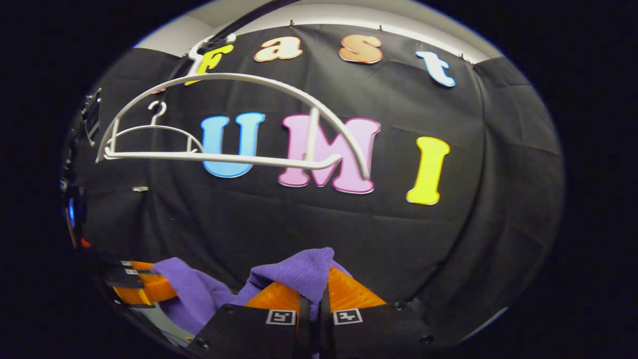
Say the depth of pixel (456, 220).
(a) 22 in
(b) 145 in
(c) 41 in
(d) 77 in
(a) 22 in
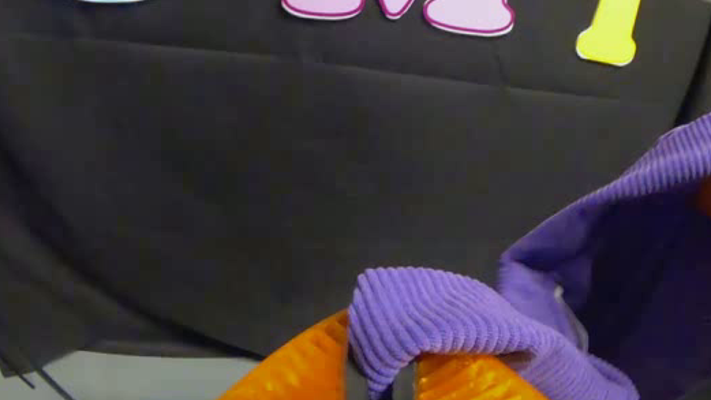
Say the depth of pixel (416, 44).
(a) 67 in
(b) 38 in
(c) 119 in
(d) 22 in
(d) 22 in
